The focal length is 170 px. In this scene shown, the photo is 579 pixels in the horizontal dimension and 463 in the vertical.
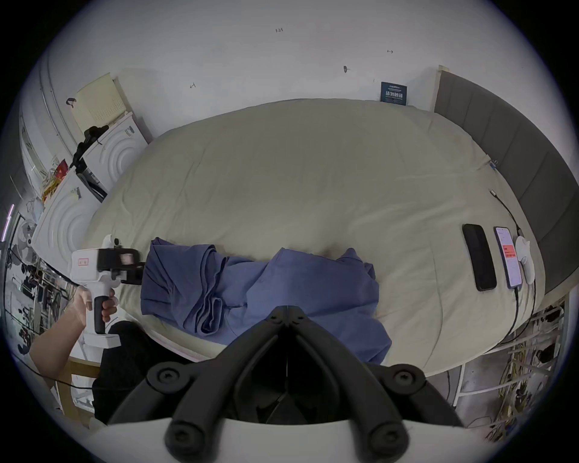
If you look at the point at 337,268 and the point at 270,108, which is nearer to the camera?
the point at 337,268

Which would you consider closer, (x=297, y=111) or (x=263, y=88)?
(x=297, y=111)

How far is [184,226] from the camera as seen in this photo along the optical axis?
1.162 feet

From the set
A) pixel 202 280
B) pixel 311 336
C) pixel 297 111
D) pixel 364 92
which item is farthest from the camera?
pixel 364 92

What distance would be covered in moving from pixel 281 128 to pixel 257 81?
600mm

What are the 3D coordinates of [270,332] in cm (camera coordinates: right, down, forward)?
(-0.9, 4.9, 7.4)

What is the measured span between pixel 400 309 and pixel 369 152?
390mm

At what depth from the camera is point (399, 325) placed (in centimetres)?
19.3

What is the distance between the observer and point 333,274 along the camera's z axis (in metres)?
0.200

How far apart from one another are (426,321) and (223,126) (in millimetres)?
992

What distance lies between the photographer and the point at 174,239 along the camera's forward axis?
1.112 feet

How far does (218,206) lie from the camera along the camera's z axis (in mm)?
368

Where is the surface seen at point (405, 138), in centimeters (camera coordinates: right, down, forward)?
(38.6, -31.1, 42.9)

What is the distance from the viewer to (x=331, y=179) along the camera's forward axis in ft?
1.187

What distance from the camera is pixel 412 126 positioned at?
48.2 cm

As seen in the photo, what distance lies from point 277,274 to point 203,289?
11.9cm

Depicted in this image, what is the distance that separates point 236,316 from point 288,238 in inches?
6.09

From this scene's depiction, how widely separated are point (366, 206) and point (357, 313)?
0.207m

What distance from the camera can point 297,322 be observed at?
8.3 cm

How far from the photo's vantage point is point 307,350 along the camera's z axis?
0.064 m

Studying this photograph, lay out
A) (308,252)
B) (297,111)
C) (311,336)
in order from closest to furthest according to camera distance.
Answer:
(311,336) → (308,252) → (297,111)

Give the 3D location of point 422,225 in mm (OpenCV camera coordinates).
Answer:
(259, -13, 268)

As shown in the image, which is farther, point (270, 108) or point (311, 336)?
point (270, 108)
